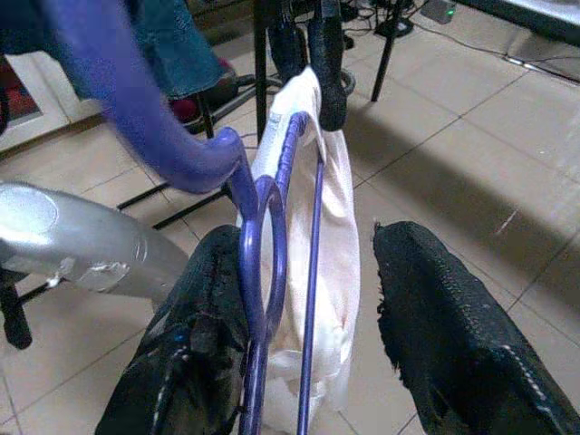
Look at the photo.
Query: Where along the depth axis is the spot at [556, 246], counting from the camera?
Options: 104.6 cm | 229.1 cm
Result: 104.6 cm
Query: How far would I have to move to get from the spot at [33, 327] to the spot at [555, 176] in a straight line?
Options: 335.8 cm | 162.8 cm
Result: 162.8 cm
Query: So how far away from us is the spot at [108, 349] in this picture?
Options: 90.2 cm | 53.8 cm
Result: 90.2 cm
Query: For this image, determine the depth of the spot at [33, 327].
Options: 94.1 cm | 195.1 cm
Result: 94.1 cm
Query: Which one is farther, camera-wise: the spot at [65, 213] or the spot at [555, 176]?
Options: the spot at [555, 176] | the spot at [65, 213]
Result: the spot at [555, 176]
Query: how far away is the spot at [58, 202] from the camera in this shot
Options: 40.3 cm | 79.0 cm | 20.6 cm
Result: 40.3 cm
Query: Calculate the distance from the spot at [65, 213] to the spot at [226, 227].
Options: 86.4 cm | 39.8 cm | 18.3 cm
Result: 39.8 cm
